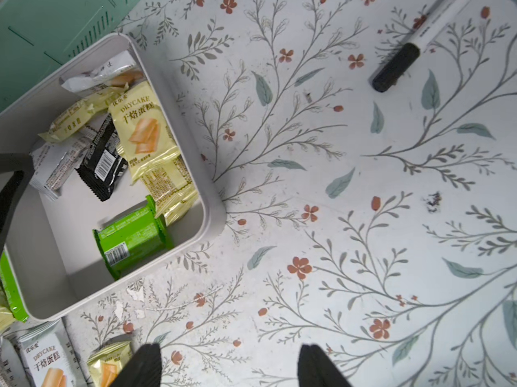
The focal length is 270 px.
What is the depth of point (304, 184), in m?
0.25
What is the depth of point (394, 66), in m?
0.23
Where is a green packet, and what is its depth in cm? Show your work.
Pixel: (132, 238)
Edge pixels: (101, 256), (164, 219)
Size in the image = sqrt((164 - 101)^2 + (256 - 219)^2) = 73 px
True size: about 7.2 cm
Distance = focal length * true size / size in the image = 270 * 7.2 / 73 = 26.6 cm
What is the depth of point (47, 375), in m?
0.28
